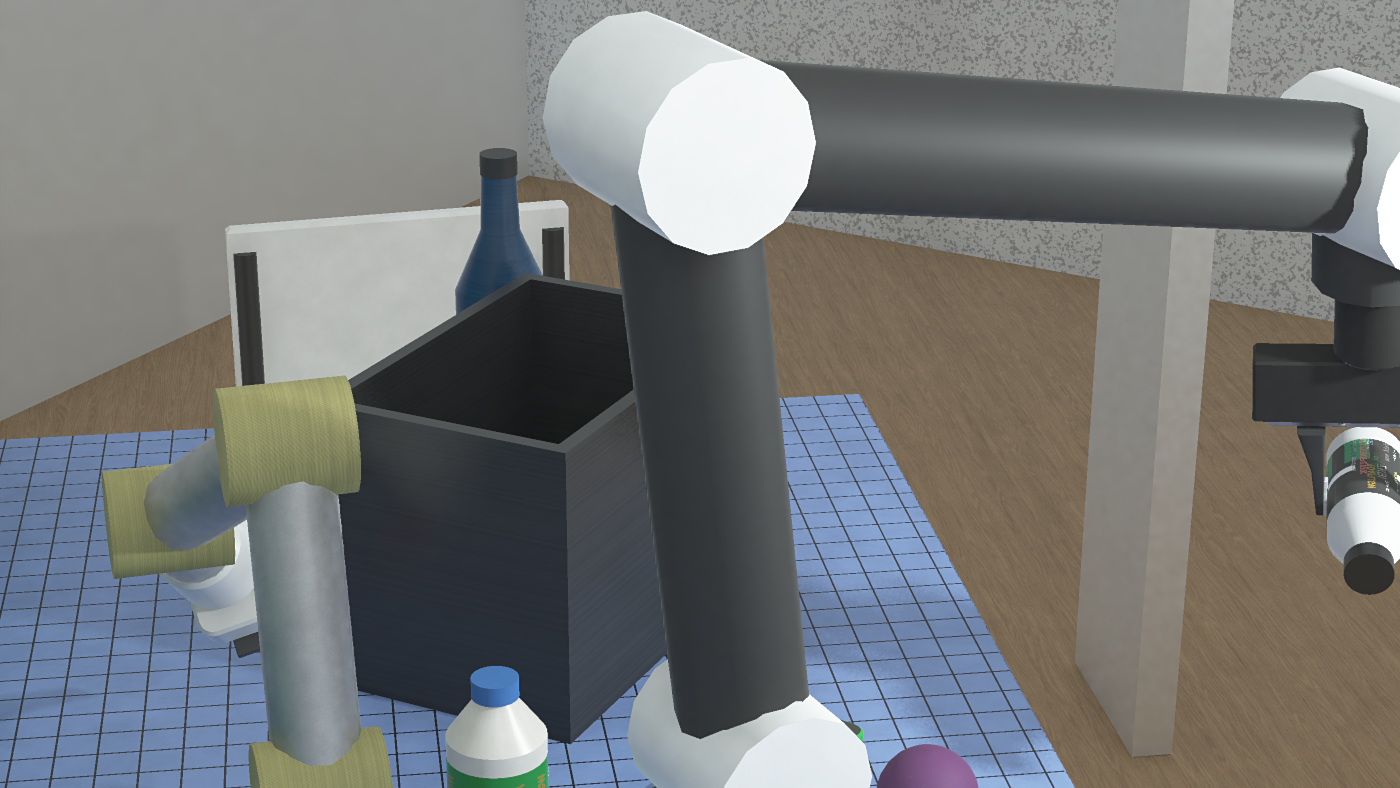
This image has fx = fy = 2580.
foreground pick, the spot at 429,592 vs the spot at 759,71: the spot at 759,71
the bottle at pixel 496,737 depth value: 5.2 feet
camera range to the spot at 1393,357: 5.0 feet
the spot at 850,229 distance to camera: 18.9 feet
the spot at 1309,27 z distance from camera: 16.7 feet
